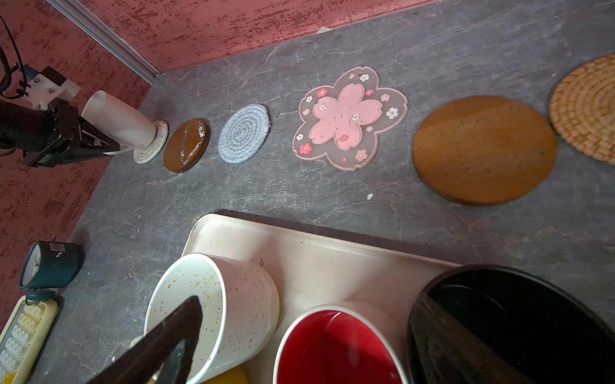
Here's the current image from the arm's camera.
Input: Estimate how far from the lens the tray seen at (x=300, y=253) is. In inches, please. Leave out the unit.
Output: 9.8
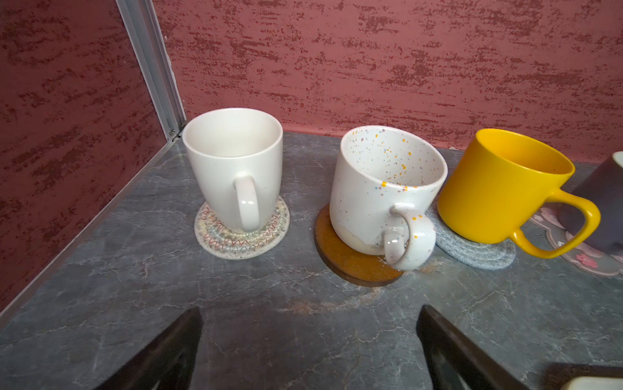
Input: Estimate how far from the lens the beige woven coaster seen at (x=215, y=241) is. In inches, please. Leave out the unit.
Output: 9.0
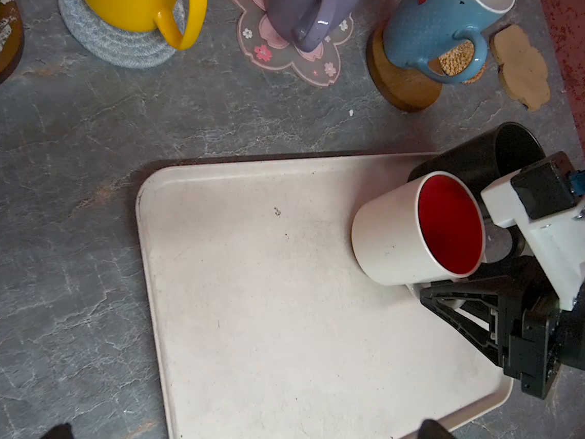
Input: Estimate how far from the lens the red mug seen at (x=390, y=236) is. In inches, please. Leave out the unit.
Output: 12.6
